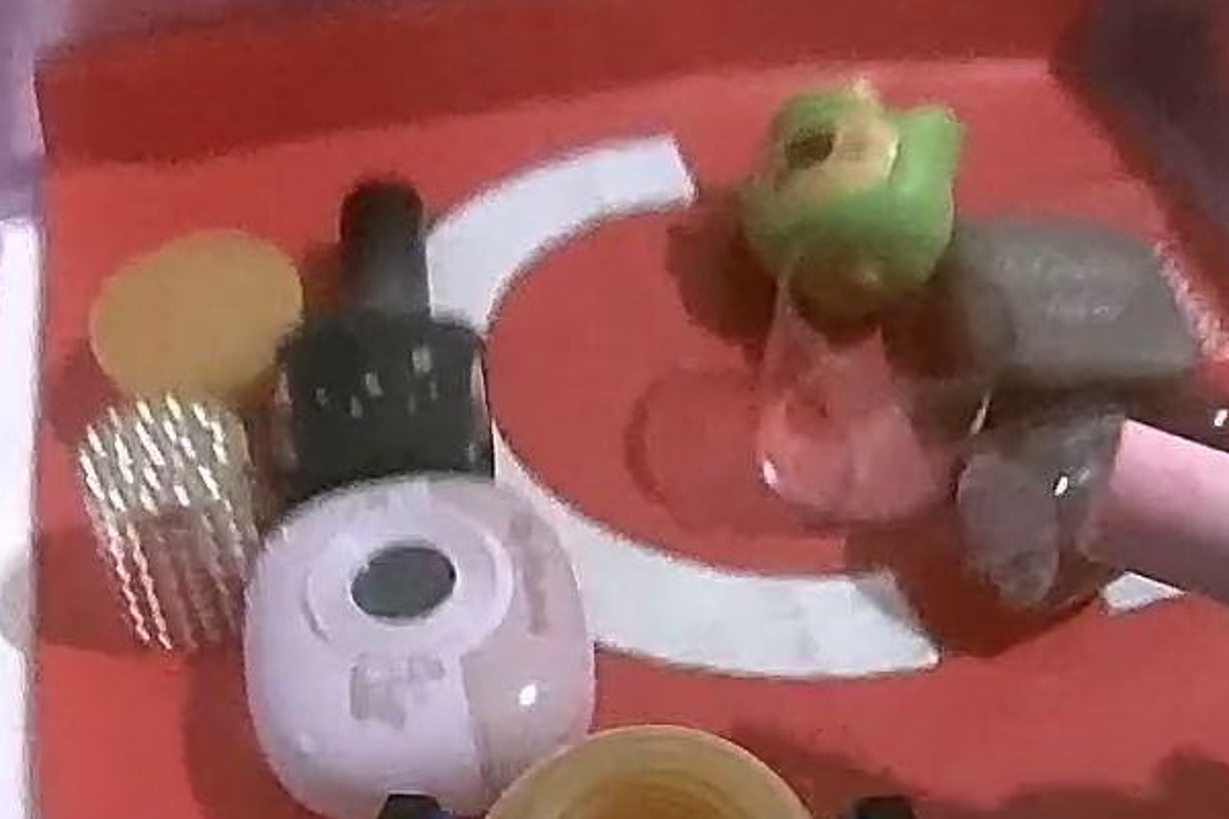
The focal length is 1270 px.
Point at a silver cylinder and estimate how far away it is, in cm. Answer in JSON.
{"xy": [171, 529], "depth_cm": 16.5}
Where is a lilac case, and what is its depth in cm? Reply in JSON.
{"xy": [416, 662], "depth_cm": 15.3}
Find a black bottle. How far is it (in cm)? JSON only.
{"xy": [386, 375], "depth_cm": 19.3}
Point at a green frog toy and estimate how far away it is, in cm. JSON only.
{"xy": [846, 191], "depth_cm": 21.9}
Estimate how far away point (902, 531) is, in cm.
20.8
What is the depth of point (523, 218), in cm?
25.1
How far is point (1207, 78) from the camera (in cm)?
28.8
